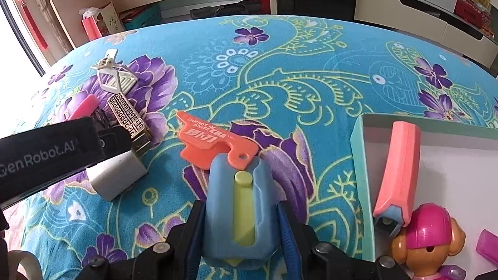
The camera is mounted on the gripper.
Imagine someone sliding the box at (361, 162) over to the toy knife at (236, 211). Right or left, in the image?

left

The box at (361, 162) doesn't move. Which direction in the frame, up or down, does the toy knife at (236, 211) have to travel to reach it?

up

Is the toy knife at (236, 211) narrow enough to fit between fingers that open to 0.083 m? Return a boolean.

true

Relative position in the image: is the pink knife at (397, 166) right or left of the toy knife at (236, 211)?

right

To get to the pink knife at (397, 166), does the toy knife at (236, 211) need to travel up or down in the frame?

up

